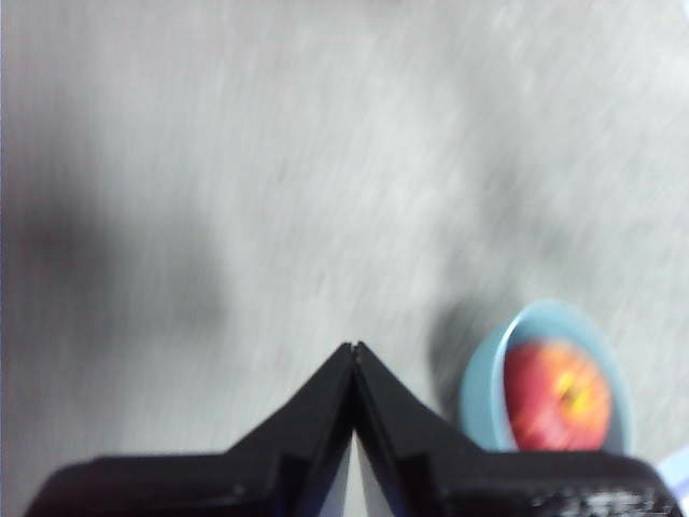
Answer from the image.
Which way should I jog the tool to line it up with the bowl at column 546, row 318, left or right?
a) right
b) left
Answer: a)
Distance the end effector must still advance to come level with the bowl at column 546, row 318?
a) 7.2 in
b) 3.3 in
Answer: a)
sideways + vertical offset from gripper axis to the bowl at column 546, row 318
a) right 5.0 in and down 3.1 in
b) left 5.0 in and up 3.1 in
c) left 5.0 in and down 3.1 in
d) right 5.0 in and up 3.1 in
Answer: a)
